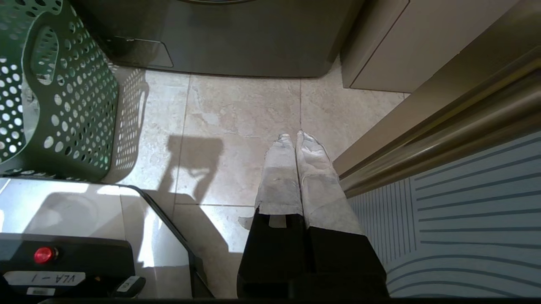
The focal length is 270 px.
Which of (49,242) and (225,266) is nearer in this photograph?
(49,242)

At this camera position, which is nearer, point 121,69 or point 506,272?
point 506,272

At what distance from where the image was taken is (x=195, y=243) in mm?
698

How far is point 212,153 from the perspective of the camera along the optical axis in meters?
0.77

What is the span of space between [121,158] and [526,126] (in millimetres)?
813

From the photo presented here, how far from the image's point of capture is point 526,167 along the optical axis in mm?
184

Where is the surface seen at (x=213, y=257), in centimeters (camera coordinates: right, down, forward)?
(-15.0, 27.4, 69.2)

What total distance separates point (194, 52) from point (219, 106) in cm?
16.3

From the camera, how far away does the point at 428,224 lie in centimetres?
28.1

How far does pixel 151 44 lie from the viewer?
0.69 metres

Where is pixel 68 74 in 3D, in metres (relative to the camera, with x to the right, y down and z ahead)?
(-0.397, -0.150, 0.523)

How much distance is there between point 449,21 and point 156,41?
0.68 meters

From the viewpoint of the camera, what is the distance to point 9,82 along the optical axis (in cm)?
67.0

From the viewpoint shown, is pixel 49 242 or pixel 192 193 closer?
pixel 49 242

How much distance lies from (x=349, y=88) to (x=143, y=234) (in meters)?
0.70

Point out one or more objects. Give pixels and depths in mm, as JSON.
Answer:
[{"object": "grey ribbed mat", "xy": [468, 228], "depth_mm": 229}]

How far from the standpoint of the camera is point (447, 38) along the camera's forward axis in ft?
2.03

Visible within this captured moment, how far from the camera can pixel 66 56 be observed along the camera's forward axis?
51.8 cm
